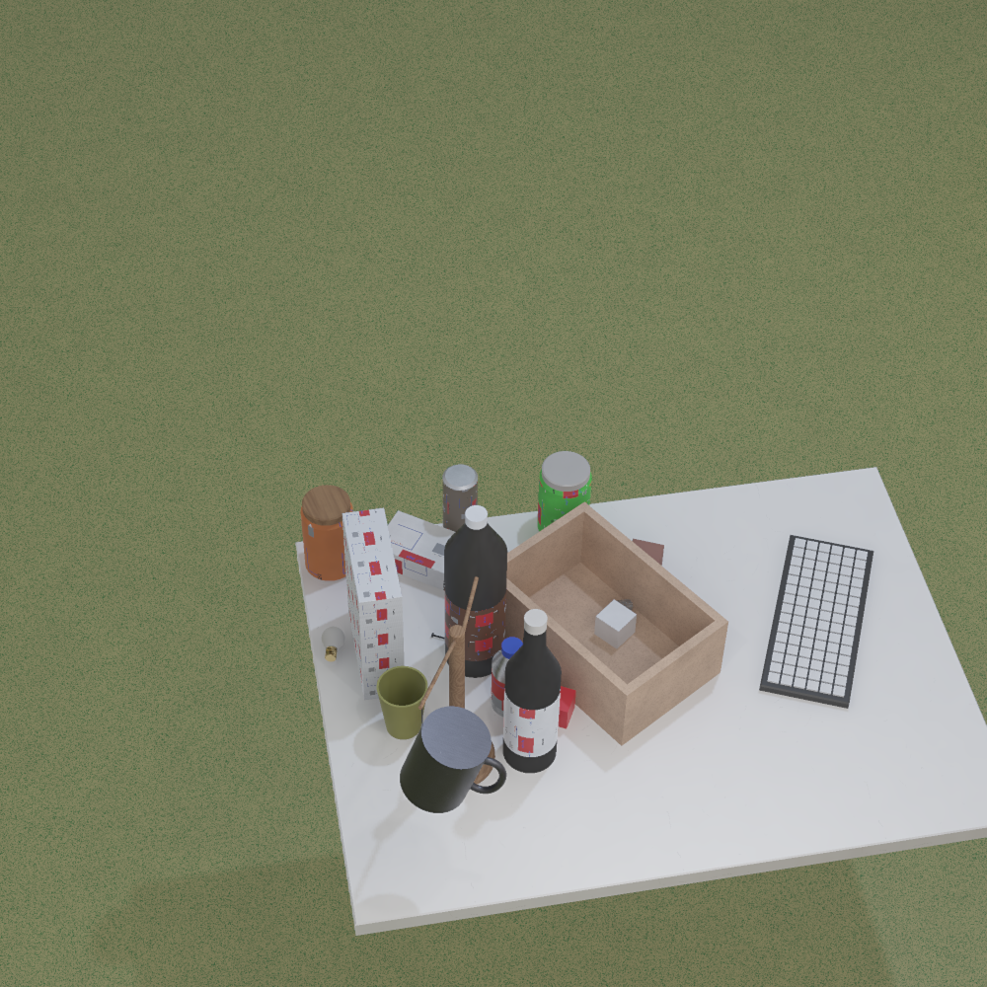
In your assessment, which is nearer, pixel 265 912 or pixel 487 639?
pixel 487 639

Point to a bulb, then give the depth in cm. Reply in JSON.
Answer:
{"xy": [332, 642], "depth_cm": 291.2}

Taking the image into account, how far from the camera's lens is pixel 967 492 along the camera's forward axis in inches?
166.71

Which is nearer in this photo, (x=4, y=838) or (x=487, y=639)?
(x=487, y=639)

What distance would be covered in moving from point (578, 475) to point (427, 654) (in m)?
0.353

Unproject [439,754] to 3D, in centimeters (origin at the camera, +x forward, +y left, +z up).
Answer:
(244.8, 6.6, -32.0)

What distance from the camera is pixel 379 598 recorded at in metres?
2.717

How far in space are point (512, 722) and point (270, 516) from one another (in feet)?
5.056

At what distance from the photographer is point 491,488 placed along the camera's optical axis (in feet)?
13.858

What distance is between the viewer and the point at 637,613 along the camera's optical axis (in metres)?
2.988

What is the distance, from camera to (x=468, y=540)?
8.923 ft

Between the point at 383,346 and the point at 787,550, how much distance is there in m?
1.660

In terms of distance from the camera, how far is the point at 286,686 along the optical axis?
386.7 centimetres

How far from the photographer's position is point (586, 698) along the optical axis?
2.840 metres

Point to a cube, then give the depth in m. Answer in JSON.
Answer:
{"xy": [615, 624], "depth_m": 2.919}

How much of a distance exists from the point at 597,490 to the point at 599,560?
1.226 metres

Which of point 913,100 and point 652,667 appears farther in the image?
point 913,100

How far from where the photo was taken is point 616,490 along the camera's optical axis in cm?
422.5

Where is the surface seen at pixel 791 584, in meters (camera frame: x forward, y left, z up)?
(3.015, -0.450, -0.138)
